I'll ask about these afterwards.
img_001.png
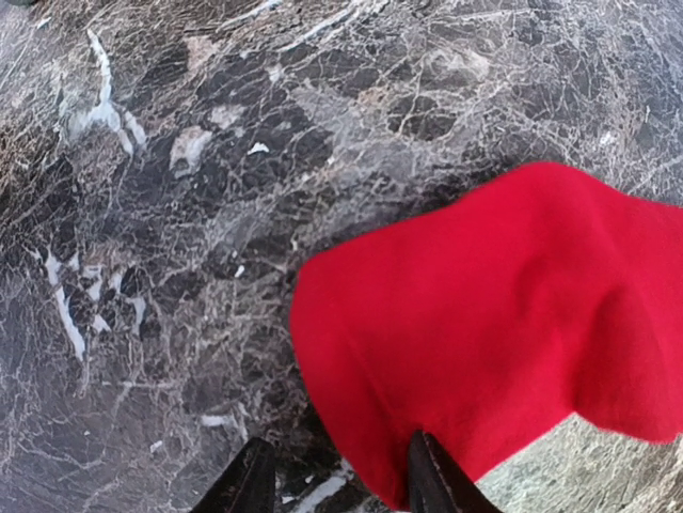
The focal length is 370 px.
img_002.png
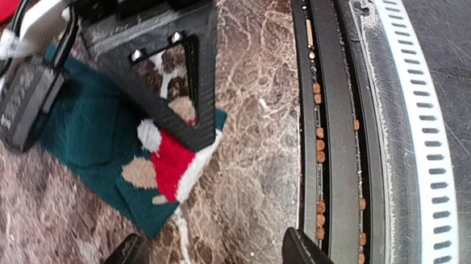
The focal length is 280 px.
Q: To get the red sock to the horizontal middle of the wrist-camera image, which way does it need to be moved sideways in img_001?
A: left
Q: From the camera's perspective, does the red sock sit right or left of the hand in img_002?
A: left
